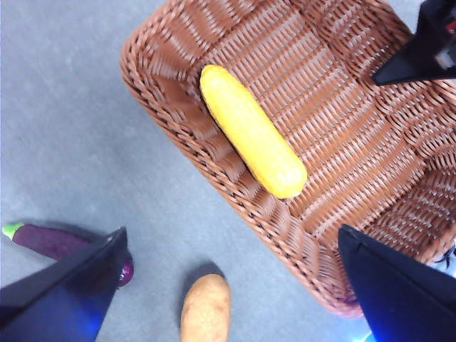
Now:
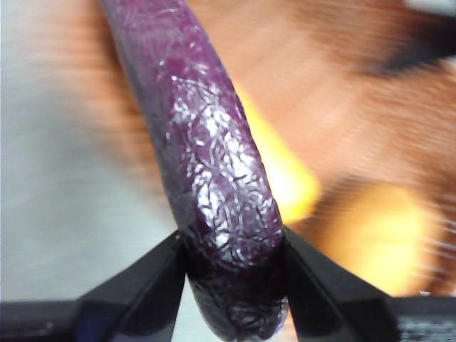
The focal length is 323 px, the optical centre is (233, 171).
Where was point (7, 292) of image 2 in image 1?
hidden
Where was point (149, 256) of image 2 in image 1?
on the gripper
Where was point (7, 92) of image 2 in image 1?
[69, 124]
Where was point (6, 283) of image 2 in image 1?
hidden
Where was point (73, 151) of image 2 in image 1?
[124, 168]
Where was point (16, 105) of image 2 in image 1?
[78, 133]
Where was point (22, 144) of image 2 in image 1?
[86, 165]
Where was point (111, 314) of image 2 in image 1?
on the gripper
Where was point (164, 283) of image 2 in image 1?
on the gripper
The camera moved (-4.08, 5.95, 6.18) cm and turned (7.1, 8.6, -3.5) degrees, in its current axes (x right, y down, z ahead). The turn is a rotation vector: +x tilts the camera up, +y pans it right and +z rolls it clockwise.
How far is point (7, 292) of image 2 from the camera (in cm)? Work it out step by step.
Match in image 1: hidden, so can't triangulate
Depth ≈ 29.0 cm
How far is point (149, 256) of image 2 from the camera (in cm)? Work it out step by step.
Match in image 1: it moves with the camera, so can't triangulate
Depth ≈ 10.2 cm
